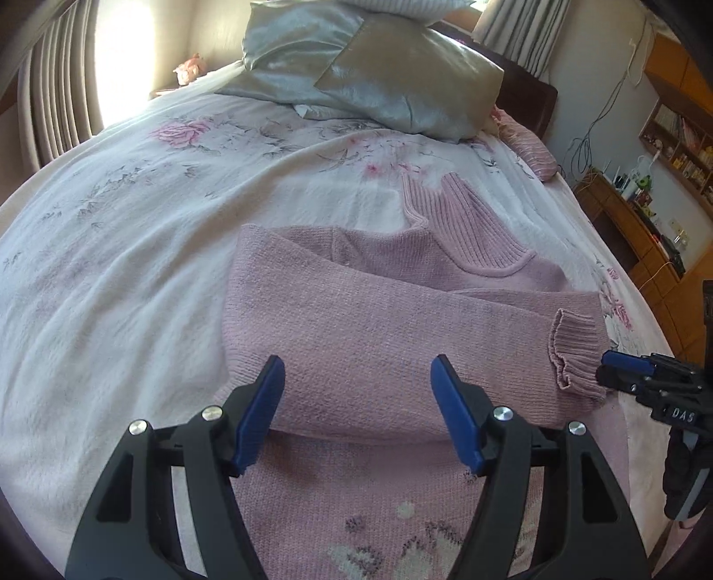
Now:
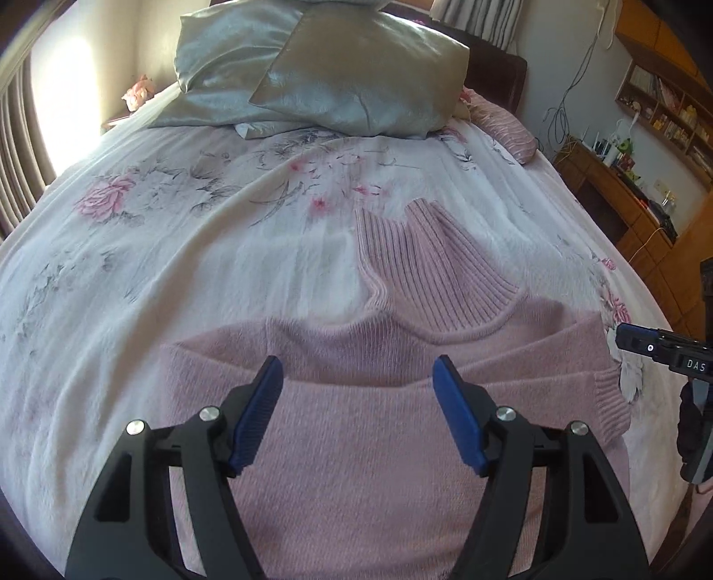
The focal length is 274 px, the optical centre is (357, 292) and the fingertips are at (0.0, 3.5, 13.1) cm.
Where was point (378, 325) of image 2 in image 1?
[421, 238]
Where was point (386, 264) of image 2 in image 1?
[425, 212]
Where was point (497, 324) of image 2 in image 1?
[509, 271]
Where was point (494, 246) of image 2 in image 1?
[510, 223]
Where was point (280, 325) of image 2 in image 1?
[343, 232]
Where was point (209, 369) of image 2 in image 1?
[285, 244]
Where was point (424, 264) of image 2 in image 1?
[454, 219]
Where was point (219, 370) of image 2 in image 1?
[293, 247]
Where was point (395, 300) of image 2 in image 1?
[434, 230]
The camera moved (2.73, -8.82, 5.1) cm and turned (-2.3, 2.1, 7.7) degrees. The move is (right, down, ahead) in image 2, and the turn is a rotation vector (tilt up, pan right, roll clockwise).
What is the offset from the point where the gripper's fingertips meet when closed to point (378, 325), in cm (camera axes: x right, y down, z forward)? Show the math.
Match in image 1: (421, 238)
Lens distortion: small
Without the rotation = (421, 238) rotated by (2.3, -2.1, -7.7) degrees = (403, 219)
Parallax in y = 219 - 325 = -106 px
Pixels from centre = 219 - 292 = -73 px
Depth = (focal length * move down - pixels from centre * move ahead) / parallax = (274 * (-8.82) - (-73) * 5.1) / (-106) = (-2416.68 - (-372.3)) / (-106) = -2044.38 / (-106) = 19.3 cm
Right of the camera = (x - centre x) * depth / focal length = (378 - 357) * 19.3 / 274 = 1.5 cm
Down from the camera = (y - centre y) * depth / focal length = (325 - 292) * 19.3 / 274 = 2.3 cm
From the fingertips = (right, down, depth) - fingertips = (1.5, 2.3, 19.3) - (0.0, 3.5, 13.1) = (1.5, -1.2, 6.2) cm
Between the fingers? no
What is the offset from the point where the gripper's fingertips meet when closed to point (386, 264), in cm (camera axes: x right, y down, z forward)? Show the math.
Match in image 1: (425, 212)
Lens distortion: too large to triangulate
Depth by eye ≈ 25.3 cm
Right of the camera = (x - centre x) * depth / focal length = (386 - 357) * 25.3 / 274 = 2.7 cm
Down from the camera = (y - centre y) * depth / focal length = (264 - 292) * 25.3 / 274 = -2.6 cm
From the fingertips = (right, down, depth) - fingertips = (2.7, -2.6, 25.3) - (0.0, 3.5, 13.1) = (2.7, -6.1, 12.2) cm
Between the fingers? no
